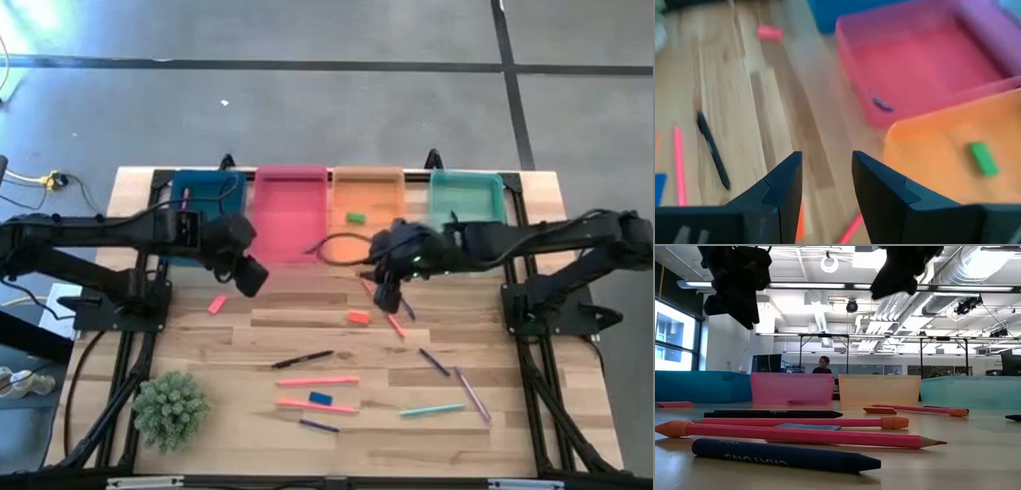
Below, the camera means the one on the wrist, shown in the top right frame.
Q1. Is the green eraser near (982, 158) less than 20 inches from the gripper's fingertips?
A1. Yes

